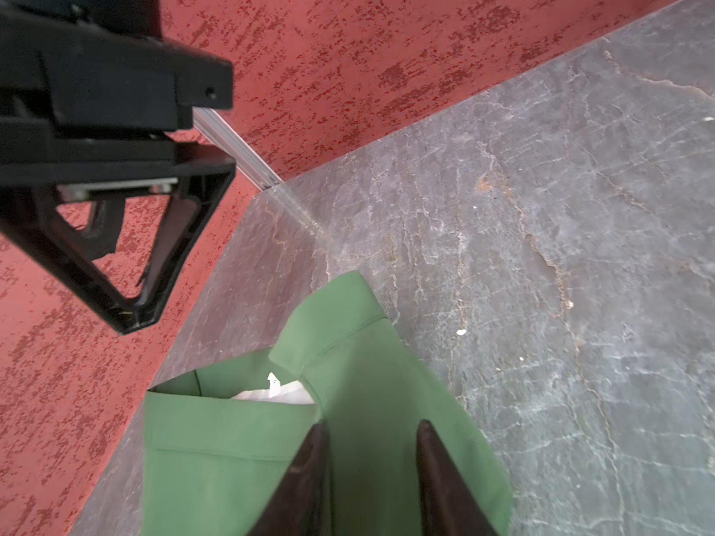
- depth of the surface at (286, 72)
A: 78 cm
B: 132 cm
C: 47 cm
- C
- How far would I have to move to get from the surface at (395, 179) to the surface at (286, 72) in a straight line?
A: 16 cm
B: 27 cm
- B
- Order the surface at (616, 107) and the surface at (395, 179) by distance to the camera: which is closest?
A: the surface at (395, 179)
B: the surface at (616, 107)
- B
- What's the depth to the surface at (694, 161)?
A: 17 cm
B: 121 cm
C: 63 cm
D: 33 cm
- A
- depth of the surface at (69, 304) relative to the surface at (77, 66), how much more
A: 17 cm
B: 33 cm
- B
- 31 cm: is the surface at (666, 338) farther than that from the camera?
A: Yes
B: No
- B
